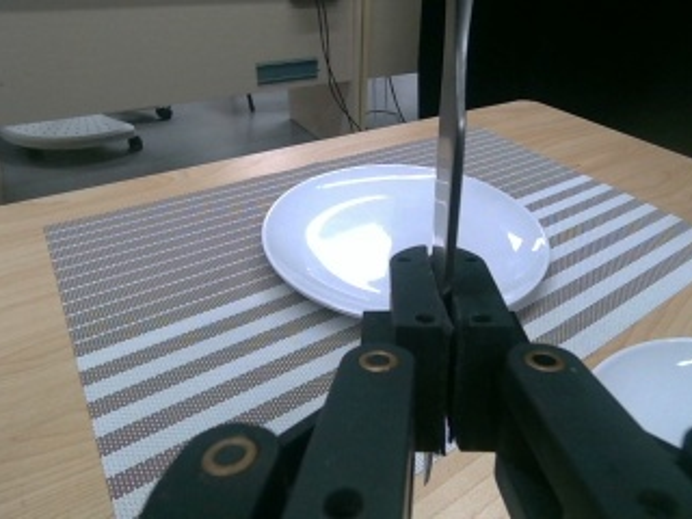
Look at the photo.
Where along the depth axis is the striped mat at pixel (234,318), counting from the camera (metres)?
About 0.282 m.
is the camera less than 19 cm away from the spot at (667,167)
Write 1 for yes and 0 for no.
0
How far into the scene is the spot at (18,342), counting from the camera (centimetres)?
About 26.7 cm.
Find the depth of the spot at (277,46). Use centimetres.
About 146.1 cm.
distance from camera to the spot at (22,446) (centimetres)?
About 21.6 cm.
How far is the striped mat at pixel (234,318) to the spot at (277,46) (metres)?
About 1.374 m.
